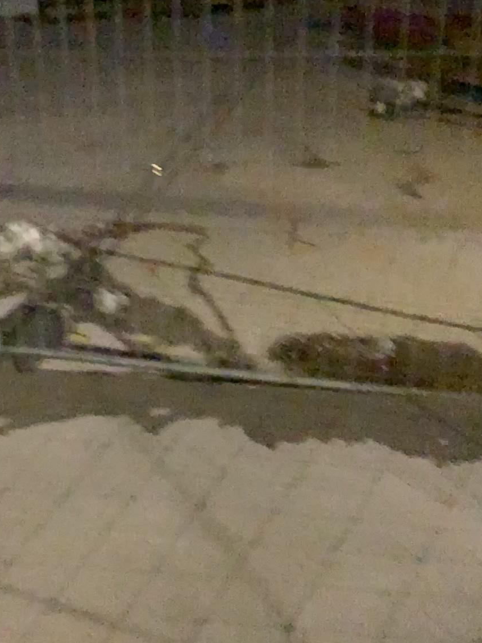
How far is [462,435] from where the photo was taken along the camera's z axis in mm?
2969

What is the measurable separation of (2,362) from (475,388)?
6.37 feet

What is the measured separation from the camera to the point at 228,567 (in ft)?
7.71

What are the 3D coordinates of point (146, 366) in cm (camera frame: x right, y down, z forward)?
(-39, 19, 371)

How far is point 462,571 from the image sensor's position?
2302mm

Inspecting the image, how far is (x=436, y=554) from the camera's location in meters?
2.37

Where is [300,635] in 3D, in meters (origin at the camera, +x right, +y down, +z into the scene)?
(0.14, 0.73, 2.10)

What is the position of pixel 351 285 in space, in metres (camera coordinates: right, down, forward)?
(0.55, -0.18, 4.58)

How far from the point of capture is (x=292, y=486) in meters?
2.70

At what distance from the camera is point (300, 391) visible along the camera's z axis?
3.34m

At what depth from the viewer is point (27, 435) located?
10.3 ft

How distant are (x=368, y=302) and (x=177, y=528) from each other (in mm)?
2211

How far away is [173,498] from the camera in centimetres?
267

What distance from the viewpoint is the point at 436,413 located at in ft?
10.3
